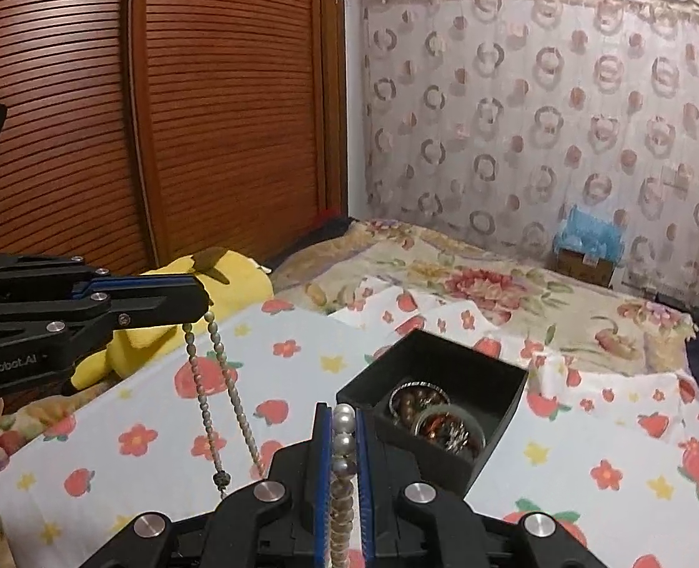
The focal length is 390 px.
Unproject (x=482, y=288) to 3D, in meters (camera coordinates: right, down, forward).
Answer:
(0.433, 0.009, 1.205)

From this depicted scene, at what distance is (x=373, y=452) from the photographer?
0.300ft

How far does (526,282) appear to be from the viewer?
4.021 feet

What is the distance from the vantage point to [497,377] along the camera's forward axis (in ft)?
1.119

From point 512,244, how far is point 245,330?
1.913 m

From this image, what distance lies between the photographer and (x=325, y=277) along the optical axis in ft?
3.753

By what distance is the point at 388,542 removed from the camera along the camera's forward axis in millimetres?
65

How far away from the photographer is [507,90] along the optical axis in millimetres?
1742

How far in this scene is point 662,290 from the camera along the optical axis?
155.3 centimetres

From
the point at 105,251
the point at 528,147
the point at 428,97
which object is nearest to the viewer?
the point at 105,251

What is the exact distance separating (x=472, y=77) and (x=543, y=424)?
2.011m

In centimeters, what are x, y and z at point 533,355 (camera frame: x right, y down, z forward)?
(40.3, 14.9, 76.1)

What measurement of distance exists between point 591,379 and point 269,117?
1.174 meters

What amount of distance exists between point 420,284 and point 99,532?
3.664 feet

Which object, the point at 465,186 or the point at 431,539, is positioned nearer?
the point at 431,539

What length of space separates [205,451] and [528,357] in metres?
0.751

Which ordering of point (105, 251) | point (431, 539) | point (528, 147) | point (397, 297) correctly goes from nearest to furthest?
point (431, 539), point (105, 251), point (397, 297), point (528, 147)

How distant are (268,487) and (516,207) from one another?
2.170 metres

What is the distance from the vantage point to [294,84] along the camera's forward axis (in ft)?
3.909

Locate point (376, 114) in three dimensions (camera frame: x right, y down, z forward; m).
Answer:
(0.167, -1.052, 2.222)

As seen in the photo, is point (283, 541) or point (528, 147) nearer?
point (283, 541)

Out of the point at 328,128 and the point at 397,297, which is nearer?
the point at 397,297

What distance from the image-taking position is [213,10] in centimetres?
83.4
